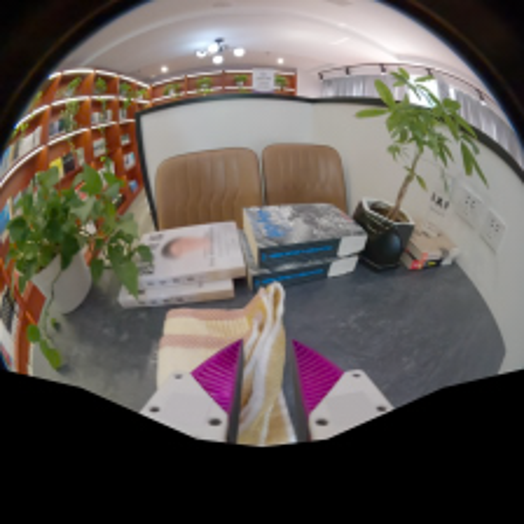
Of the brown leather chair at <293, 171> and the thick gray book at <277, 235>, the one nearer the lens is the thick gray book.
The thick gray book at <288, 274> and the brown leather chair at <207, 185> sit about 55.2 cm from each other.
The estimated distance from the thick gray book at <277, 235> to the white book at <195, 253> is 14.4 cm.
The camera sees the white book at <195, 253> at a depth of 34.3 cm.
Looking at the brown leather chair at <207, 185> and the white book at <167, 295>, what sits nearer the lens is the white book.
